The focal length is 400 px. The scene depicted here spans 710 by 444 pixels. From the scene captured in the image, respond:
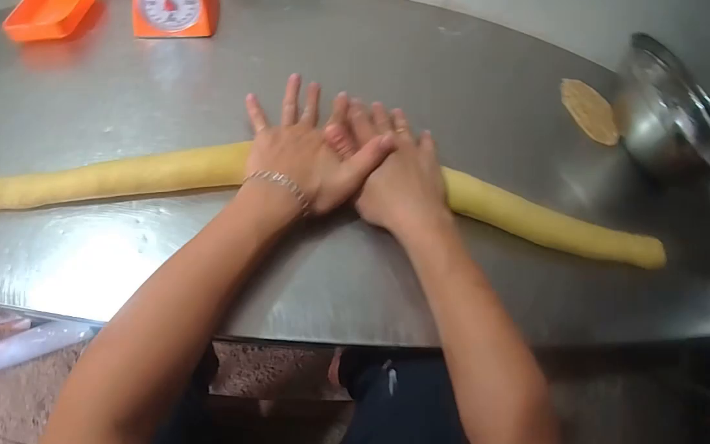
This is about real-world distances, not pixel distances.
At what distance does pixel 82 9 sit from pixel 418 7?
584 mm

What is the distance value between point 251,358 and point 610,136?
1.047 m

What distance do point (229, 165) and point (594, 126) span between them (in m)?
0.633

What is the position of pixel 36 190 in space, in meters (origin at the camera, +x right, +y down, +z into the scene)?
(-0.347, -0.043, 0.337)

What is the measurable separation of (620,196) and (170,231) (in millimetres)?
750

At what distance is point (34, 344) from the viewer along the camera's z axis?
2.805 feet

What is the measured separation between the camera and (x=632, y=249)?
0.484 metres

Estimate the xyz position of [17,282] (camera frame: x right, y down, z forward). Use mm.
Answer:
(-365, 59, 317)

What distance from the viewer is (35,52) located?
45.7cm

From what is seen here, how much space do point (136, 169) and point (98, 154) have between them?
3.25 inches

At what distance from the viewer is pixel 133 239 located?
14.49 inches

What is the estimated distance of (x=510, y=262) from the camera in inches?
17.73

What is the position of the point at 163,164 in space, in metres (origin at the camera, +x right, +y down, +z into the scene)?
(-0.195, -0.063, 0.376)

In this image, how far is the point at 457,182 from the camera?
0.447 m

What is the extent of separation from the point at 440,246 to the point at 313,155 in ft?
0.499

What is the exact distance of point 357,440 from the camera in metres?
0.462

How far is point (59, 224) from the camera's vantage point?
14.09 inches

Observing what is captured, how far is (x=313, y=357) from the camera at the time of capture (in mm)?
1115
